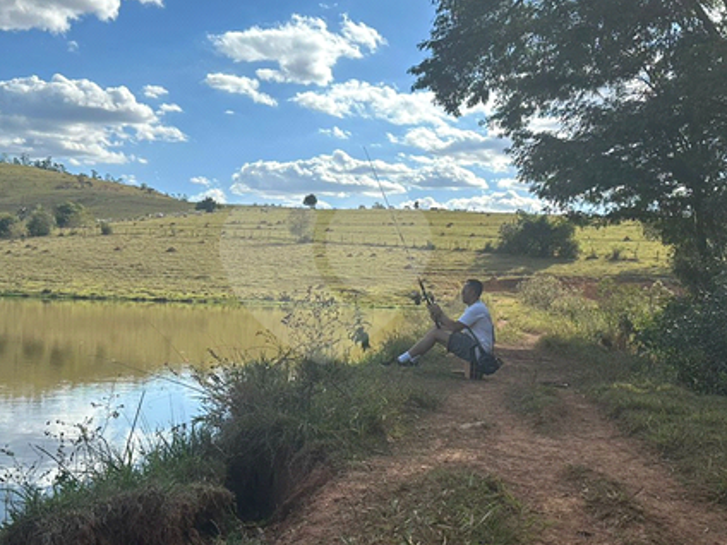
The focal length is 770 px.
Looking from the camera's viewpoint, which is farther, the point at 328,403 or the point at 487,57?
the point at 487,57

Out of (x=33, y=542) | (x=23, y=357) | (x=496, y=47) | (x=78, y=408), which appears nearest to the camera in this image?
(x=33, y=542)

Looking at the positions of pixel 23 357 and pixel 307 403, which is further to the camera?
pixel 23 357

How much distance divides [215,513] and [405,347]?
646cm

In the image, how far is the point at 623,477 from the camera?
508 cm

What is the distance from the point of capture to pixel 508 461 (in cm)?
546

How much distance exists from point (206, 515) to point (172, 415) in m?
4.14

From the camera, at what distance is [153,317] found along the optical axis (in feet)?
85.6

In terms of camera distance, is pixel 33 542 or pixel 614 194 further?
pixel 614 194

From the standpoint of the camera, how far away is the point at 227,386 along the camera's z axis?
703cm

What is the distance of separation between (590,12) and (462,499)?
8.37 meters

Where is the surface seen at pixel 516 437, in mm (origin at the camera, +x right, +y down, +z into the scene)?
(1214, 1318, 6185)

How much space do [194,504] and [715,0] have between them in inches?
440

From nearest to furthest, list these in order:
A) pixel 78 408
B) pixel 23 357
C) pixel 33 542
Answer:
pixel 33 542, pixel 78 408, pixel 23 357

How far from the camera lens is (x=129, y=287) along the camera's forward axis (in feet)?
119

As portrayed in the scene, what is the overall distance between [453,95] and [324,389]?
7.57m

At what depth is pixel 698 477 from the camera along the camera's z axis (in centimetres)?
493

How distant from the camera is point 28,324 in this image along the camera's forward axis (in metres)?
23.1

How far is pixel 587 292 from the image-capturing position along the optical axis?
24378mm

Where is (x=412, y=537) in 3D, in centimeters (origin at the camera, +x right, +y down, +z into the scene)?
(24, 134, 390)

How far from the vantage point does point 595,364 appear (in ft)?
33.3

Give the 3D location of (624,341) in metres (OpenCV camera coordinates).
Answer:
(4.19, 1.12, 12.62)

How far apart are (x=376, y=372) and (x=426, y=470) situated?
3.42 metres
